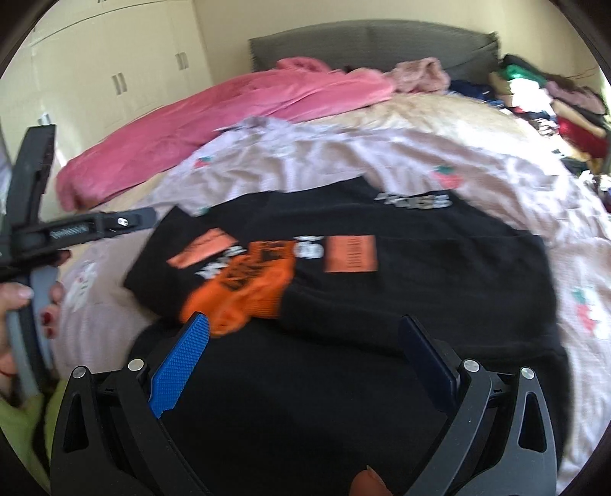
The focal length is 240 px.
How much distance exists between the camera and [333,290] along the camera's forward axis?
0.206 meters

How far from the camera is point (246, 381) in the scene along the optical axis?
0.154 meters

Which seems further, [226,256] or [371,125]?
[371,125]

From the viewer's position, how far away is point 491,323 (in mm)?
148

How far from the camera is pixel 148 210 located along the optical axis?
6.69 inches

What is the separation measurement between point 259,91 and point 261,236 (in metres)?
0.727

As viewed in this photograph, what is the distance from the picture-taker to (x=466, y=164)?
0.321 meters

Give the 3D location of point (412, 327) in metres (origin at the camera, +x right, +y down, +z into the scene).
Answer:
(0.048, 0.034, 0.091)

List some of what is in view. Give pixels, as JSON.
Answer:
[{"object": "grey headboard", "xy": [367, 38]}]

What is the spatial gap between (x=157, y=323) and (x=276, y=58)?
227.4cm

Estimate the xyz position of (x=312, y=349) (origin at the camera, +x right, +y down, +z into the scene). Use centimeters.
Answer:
(0.7, 7.7, 17.2)

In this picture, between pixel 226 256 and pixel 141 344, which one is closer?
pixel 141 344

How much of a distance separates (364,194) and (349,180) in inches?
1.38

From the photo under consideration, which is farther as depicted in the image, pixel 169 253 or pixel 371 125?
pixel 371 125

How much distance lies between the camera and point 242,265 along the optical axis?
0.228 metres

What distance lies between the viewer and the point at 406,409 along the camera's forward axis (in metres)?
0.122

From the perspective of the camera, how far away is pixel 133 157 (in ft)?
2.236

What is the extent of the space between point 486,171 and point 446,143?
14.0cm
